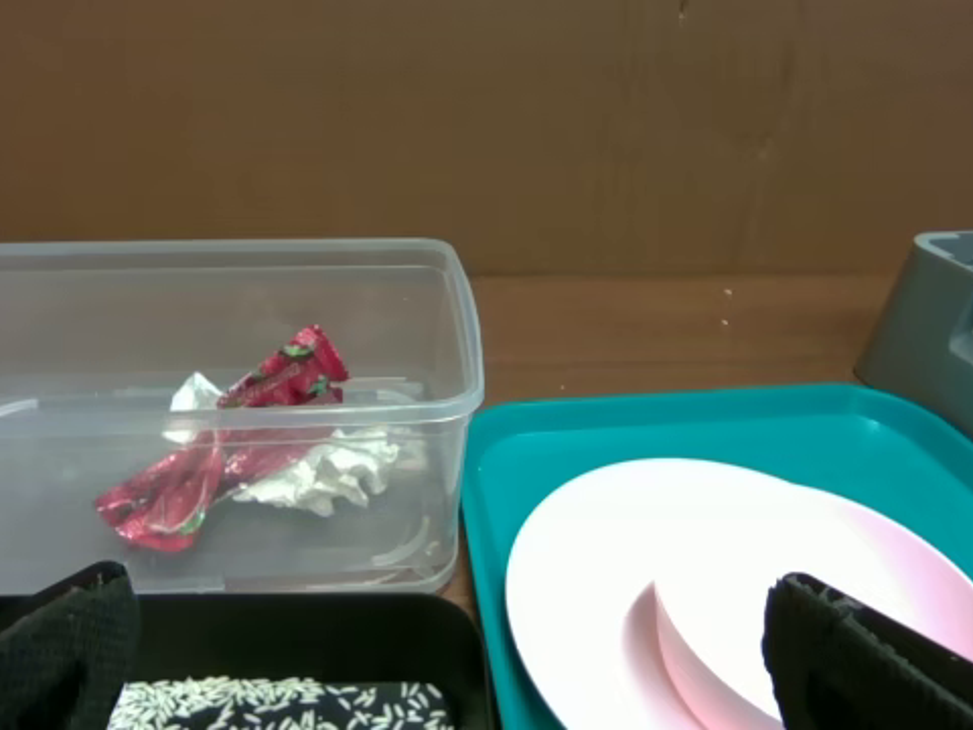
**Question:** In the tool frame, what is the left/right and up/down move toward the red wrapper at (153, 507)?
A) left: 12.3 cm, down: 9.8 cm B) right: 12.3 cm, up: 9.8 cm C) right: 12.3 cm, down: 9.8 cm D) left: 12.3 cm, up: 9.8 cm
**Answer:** A

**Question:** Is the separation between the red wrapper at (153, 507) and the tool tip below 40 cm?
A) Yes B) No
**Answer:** A

